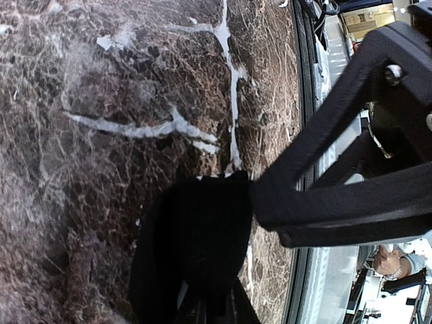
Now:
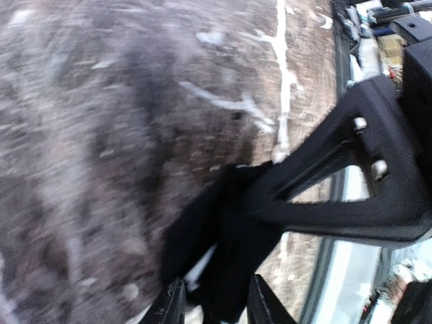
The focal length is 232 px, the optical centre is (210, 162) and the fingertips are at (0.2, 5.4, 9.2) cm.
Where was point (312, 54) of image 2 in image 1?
[270, 39]
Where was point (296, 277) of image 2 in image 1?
[272, 298]
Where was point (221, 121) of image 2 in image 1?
[142, 155]
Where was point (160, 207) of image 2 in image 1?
[78, 286]
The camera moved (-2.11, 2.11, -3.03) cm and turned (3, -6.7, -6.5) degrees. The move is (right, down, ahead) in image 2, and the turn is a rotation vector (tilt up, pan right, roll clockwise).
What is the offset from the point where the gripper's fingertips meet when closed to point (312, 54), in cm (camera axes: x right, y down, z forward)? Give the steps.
Same point in image 1: (270, 39)
Lens distortion: too large to triangulate
Depth by eye: about 19.7 cm
Right of the camera: about 10.1 cm
Down from the camera: about -10.7 cm
Offset = (right, down, depth) - fingertips = (10.1, -10.7, 19.7) - (0.2, 5.4, 9.2) = (9.9, -16.1, 10.5) cm
Would closing now pinch that exact spot? no
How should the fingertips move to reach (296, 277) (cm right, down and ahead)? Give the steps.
Same point in image 1: (272, 298)
Lens distortion: too large to triangulate
Depth by eye: about 17.6 cm
Right of the camera: about 7.5 cm
Down from the camera: about 10.0 cm
Offset = (right, down, depth) - fingertips = (7.5, 10.0, 17.6) - (0.2, 5.4, 9.2) = (7.3, 4.6, 8.4) cm
Would closing now pinch that exact spot? no
